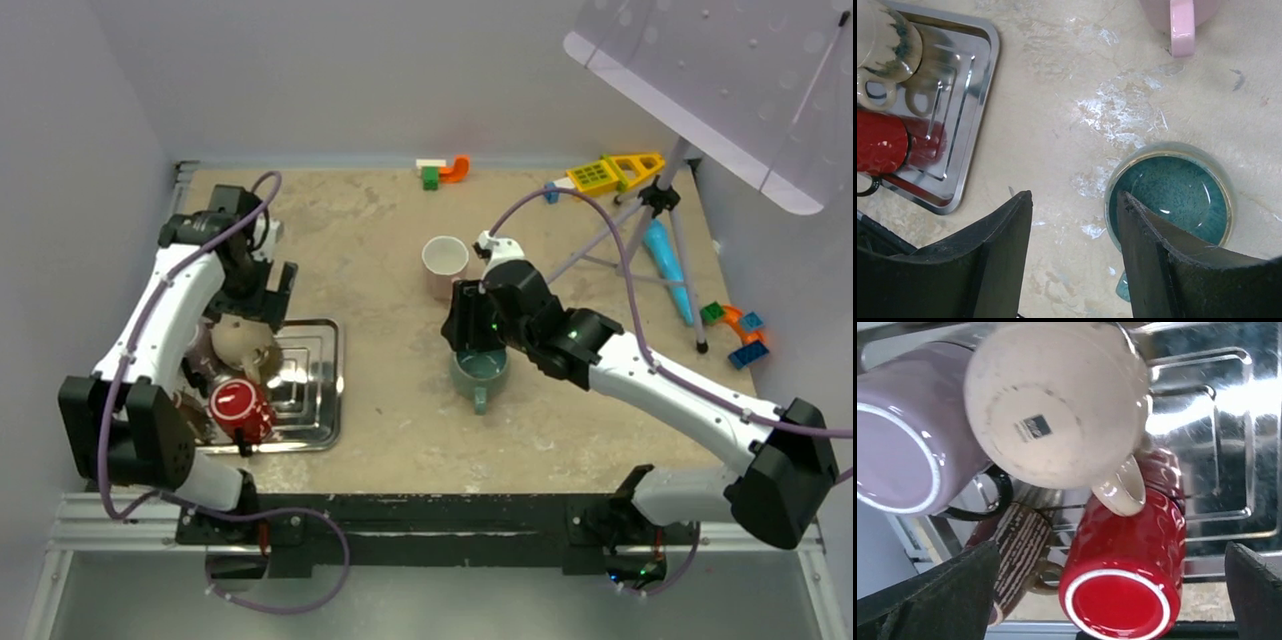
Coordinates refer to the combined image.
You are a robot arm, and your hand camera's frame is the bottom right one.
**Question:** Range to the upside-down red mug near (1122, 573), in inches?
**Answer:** About 9.1 inches.

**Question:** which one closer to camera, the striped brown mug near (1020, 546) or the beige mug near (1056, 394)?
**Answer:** The beige mug.

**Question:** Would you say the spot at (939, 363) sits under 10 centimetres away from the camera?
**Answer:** No.

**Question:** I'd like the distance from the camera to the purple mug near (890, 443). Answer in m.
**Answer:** About 0.220 metres.

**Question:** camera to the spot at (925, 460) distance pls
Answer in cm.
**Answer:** About 21.9 centimetres.

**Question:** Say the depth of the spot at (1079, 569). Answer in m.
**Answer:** About 0.243 metres.

